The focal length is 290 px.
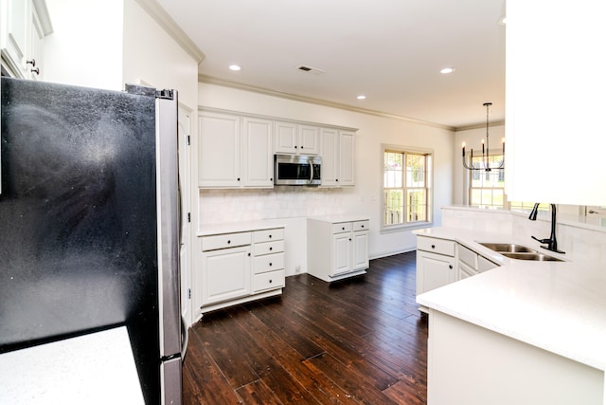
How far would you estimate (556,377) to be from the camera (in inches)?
38.3

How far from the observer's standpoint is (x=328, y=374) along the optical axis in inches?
84.7

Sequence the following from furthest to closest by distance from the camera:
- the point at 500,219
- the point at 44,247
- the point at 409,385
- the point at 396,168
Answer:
the point at 396,168
the point at 500,219
the point at 409,385
the point at 44,247

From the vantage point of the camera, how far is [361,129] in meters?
5.22

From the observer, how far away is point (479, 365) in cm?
115

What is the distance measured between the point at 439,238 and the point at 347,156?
7.28 feet

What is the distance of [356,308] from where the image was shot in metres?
3.28

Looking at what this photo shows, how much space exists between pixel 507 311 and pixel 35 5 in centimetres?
249

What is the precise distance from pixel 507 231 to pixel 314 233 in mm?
2395

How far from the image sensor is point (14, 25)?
1.04m

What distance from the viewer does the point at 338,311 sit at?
321 cm

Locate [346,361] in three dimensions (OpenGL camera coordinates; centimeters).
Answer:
(34, -125, -230)

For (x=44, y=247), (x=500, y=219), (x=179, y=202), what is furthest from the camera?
(x=500, y=219)

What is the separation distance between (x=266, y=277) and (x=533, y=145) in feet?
10.1

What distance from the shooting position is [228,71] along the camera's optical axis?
3455 mm

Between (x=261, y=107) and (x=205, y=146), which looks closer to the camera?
(x=205, y=146)

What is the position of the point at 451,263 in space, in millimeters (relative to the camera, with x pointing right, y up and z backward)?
(1416, -579, -2801)

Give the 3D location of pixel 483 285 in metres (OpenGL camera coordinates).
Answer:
(0.91, -0.42, -1.48)

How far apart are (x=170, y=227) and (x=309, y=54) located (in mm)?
2639

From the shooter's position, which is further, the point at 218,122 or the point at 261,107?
the point at 261,107

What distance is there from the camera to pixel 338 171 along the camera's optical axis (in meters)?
4.62

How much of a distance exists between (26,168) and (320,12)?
7.26 feet

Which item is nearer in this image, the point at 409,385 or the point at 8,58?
the point at 8,58
